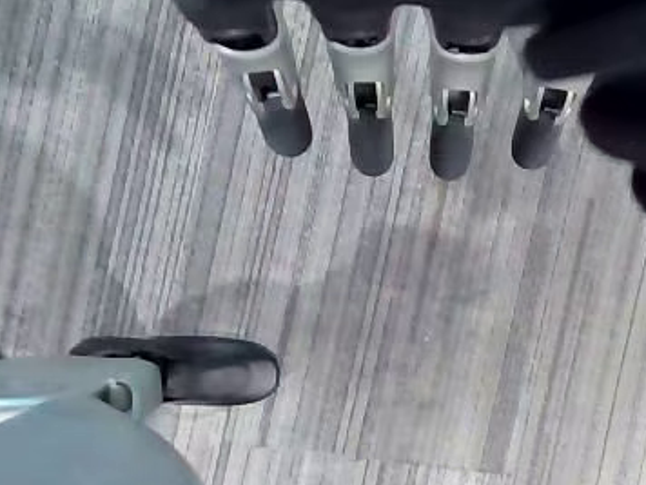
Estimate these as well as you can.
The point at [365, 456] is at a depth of 630 millimeters.
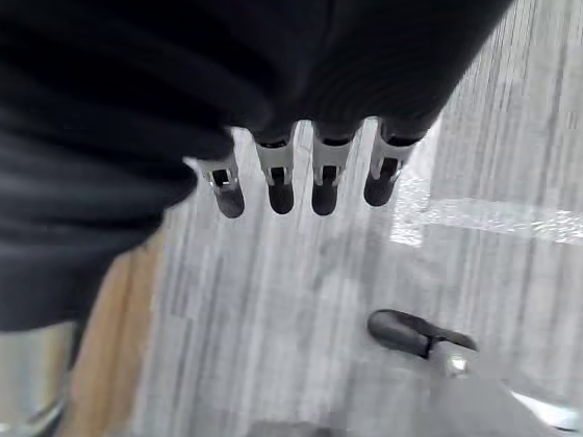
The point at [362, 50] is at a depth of 72 millimeters.
